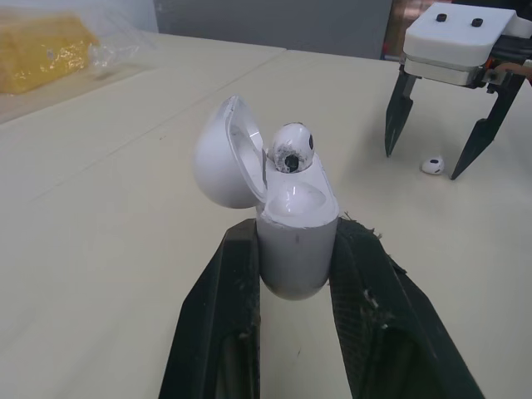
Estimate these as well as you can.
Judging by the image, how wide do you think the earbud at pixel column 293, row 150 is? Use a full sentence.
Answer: The physical width of the earbud at pixel column 293, row 150 comes out to 1.1 cm.
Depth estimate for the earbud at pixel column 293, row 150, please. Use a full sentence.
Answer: The depth of the earbud at pixel column 293, row 150 is 8.3 cm.
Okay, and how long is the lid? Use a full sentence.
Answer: The longest visible dimension of the lid is 2.8 cm.
